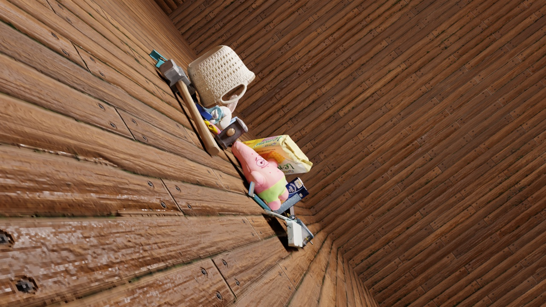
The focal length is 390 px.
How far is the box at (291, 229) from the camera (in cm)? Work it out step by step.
Edges: (271, 211), (296, 247)
Actual size ~ 12.6 cm
Size in pixels = sqrt((296 - 271)**2 + (247 - 211)**2) = 44 px
Depth = focal length * actual size / size in pixels = 390 * 12.6 / 44 = 111.7 cm
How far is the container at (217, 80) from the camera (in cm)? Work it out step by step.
Edges: (201, 105), (254, 73)
Actual size ~ 19.0 cm
Size in pixels = sqrt((254 - 201)**2 + (105 - 73)**2) = 62 px
Depth = focal length * actual size / size in pixels = 390 * 19.0 / 62 = 119.5 cm
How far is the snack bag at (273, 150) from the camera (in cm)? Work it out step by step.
Edges: (242, 141), (312, 165)
Actual size ~ 24.5 cm
Size in pixels = sqrt((312 - 242)**2 + (165 - 141)**2) = 74 px
Depth = focal length * actual size / size in pixels = 390 * 24.5 / 74 = 129.1 cm
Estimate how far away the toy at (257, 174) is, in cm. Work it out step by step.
Edges: (236, 141), (283, 202)
Actual size ~ 23.2 cm
Size in pixels = sqrt((283 - 236)**2 + (202 - 141)**2) = 77 px
Depth = focal length * actual size / size in pixels = 390 * 23.2 / 77 = 117.5 cm
